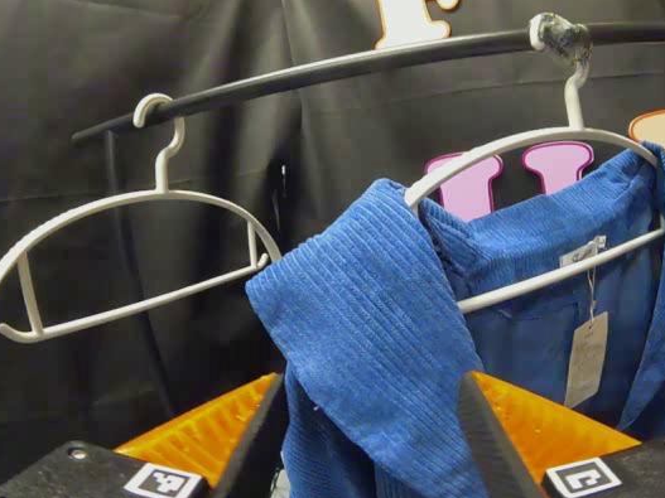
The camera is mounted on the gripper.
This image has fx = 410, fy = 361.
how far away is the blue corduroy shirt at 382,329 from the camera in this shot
14.2 centimetres
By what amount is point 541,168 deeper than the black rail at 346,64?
33.6 centimetres
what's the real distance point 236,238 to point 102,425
49.3 centimetres
